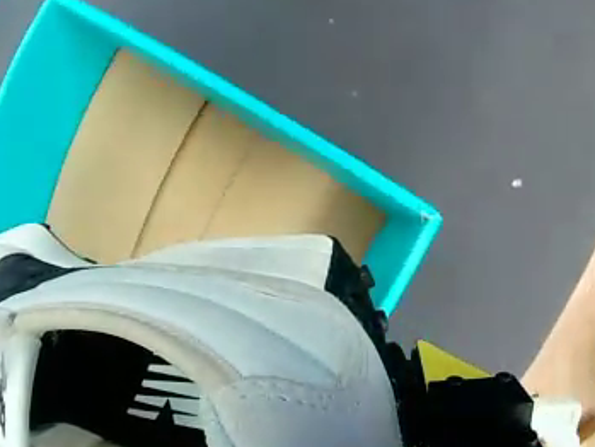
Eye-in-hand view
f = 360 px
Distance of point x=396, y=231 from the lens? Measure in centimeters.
26.3 cm
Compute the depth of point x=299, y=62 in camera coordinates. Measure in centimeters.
33.1 cm
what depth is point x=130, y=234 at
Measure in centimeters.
36.0 cm
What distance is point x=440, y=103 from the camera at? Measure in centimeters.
31.8 cm
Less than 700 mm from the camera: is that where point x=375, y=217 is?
Yes
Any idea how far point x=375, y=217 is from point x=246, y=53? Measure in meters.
0.210 m
